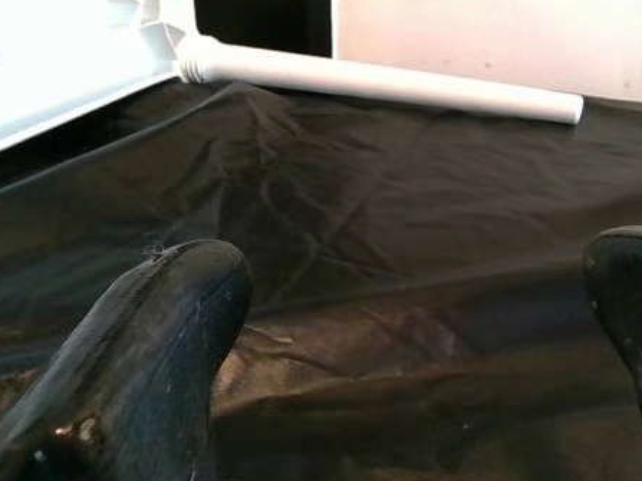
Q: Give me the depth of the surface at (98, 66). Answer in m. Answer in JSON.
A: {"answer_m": 0.487}
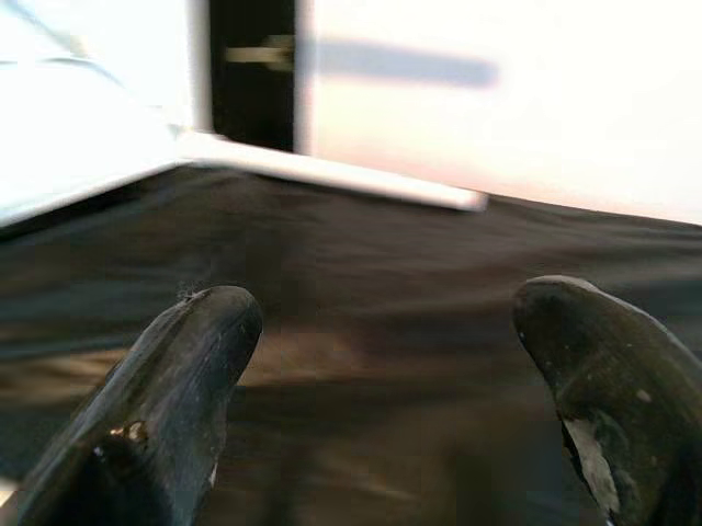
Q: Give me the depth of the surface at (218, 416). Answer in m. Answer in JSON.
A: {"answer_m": 0.077}
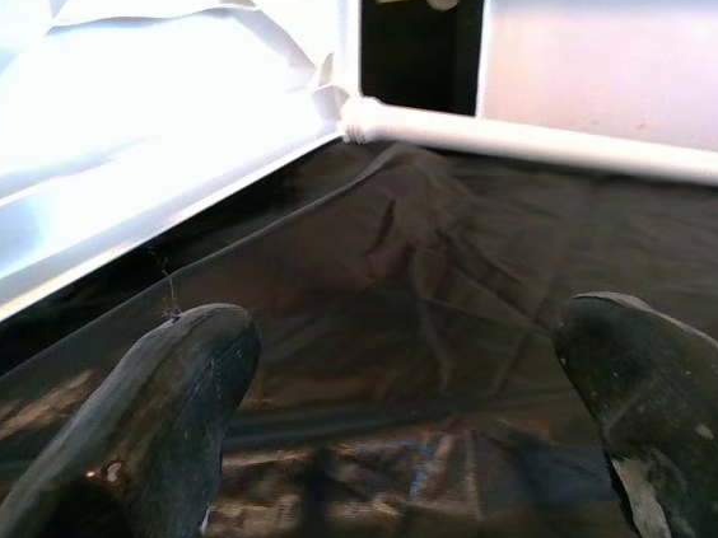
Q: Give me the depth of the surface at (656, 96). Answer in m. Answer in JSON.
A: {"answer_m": 0.540}
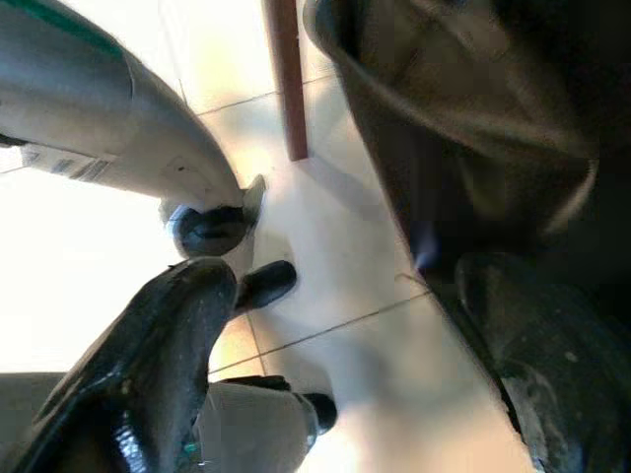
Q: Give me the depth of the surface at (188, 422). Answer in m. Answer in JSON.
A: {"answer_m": 0.081}
